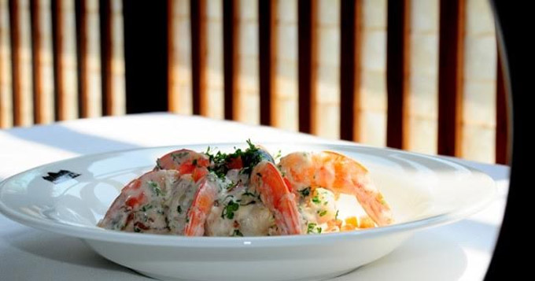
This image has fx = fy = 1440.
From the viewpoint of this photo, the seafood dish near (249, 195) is 732 millimeters away.
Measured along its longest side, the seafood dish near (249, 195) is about 142 millimeters.
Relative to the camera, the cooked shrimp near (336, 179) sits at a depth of 793 millimeters.
